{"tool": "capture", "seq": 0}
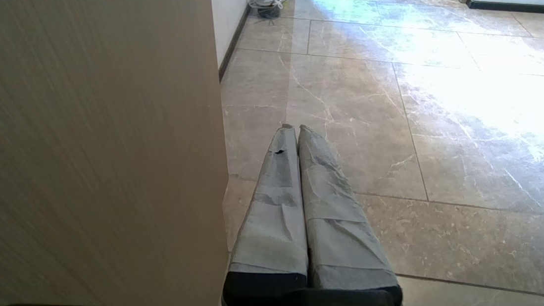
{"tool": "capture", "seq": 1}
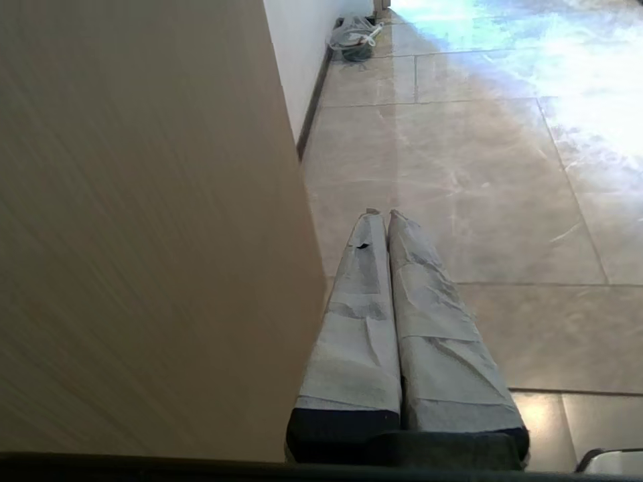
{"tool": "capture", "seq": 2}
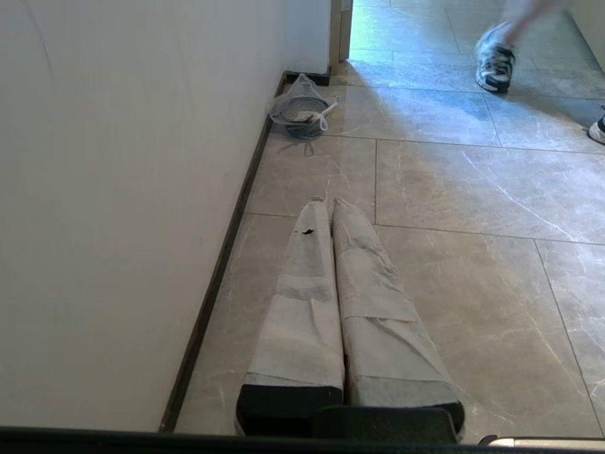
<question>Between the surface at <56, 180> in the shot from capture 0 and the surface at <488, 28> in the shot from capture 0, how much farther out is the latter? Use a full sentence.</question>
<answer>Compared with the surface at <56, 180> in the shot from capture 0, the surface at <488, 28> in the shot from capture 0 is farther from the lens by 1.69 metres.</answer>
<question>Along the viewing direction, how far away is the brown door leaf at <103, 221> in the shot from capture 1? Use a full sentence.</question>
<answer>Seen from the camera, the brown door leaf at <103, 221> in the shot from capture 1 lies at a depth of 0.23 metres.</answer>
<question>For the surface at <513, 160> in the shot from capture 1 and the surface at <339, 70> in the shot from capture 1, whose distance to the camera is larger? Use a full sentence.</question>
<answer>Comparing the surface at <513, 160> in the shot from capture 1 with the surface at <339, 70> in the shot from capture 1, the object at greater depth is the surface at <339, 70> in the shot from capture 1.</answer>
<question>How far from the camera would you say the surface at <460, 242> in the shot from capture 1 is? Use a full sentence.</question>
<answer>The z-distance from the camera to the surface at <460, 242> in the shot from capture 1 is 1.06 metres.</answer>
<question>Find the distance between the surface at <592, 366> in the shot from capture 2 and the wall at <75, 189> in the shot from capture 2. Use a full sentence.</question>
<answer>The wall at <75, 189> in the shot from capture 2 lies at a distance from the surface at <592, 366> in the shot from capture 2 of about 0.98 metres.</answer>
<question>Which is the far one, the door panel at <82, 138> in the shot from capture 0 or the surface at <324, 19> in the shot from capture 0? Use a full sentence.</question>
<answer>Seen from the camera, of the door panel at <82, 138> in the shot from capture 0 and the surface at <324, 19> in the shot from capture 0 the further one is the surface at <324, 19> in the shot from capture 0.</answer>
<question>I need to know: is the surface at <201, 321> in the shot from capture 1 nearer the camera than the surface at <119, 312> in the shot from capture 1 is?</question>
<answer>No.</answer>
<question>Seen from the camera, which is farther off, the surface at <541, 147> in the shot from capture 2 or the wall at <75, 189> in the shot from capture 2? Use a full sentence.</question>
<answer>Of the surface at <541, 147> in the shot from capture 2 and the wall at <75, 189> in the shot from capture 2, the one with the larger depth is the surface at <541, 147> in the shot from capture 2.</answer>
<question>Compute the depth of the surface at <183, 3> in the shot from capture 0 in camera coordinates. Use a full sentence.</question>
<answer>The picture puts the surface at <183, 3> in the shot from capture 0 at a depth of 0.37 metres.</answer>
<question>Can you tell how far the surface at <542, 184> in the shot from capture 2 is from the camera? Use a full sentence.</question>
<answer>Measured from the camera, the surface at <542, 184> in the shot from capture 2 is 1.24 metres away.</answer>
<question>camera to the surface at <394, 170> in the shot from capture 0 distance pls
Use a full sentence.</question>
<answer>The camera's distance to the surface at <394, 170> in the shot from capture 0 comes out to 1.07 metres.</answer>
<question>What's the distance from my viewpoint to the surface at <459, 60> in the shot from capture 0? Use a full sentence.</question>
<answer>The depth of the surface at <459, 60> in the shot from capture 0 is 1.60 metres.</answer>
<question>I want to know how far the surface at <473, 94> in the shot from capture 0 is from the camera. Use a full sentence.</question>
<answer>Measured from the camera, the surface at <473, 94> in the shot from capture 0 is 1.40 metres away.</answer>
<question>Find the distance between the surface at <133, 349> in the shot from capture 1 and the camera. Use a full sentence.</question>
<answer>The surface at <133, 349> in the shot from capture 1 appears at a camera distance of 0.25 metres.</answer>
